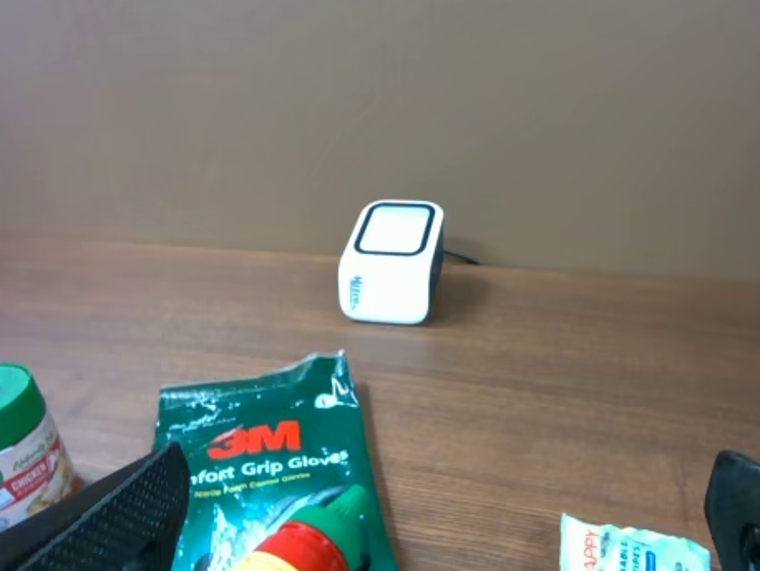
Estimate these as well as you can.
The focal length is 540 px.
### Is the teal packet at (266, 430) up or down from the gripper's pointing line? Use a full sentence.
In the gripper's own frame, pointing straight at the teal packet at (266, 430) requires the gripper to move down.

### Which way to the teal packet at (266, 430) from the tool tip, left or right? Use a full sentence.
The lateral correction needed for the teal packet at (266, 430) is to the left.

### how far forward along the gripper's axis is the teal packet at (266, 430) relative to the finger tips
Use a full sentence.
Along the gripper's pointing direction, the teal packet at (266, 430) lies ahead of the fingertips by 21.2 centimeters.

